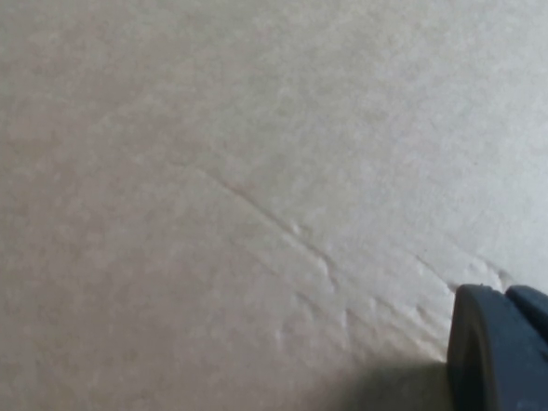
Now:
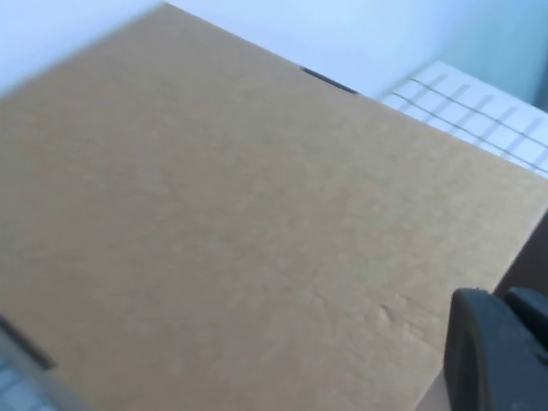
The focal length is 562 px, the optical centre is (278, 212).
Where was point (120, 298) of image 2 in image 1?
out of view
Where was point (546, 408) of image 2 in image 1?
on the gripper
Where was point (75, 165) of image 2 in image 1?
out of view
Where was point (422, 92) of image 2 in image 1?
out of view
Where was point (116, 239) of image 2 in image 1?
out of view
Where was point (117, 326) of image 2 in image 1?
out of view
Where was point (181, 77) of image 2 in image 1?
out of view
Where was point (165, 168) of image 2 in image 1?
out of view
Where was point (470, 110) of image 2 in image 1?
out of view
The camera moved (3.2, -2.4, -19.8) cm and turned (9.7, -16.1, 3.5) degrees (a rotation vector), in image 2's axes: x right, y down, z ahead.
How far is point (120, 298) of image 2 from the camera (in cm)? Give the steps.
Same point in image 1: out of view, so can't triangulate
Depth by eye ≈ 31.3 cm
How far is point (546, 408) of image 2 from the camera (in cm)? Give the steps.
Same point in image 1: it moves with the camera, so can't triangulate
Depth by eye ≈ 7.5 cm
